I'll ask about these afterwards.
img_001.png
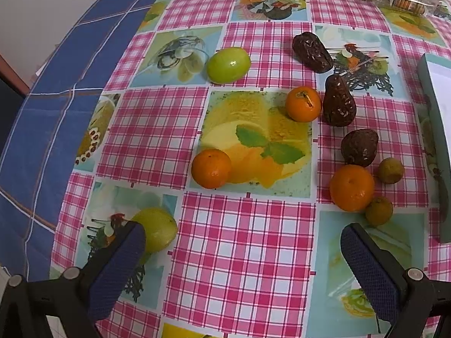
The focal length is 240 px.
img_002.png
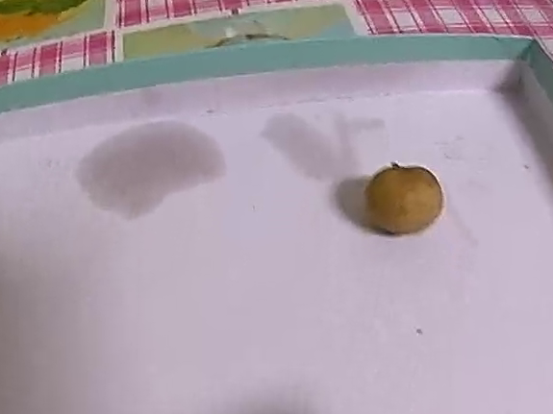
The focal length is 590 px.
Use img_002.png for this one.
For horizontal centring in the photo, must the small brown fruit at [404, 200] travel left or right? left
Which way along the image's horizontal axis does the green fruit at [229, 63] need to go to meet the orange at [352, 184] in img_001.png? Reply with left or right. right
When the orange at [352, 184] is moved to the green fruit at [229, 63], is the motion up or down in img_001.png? up
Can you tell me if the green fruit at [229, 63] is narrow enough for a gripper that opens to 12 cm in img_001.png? yes
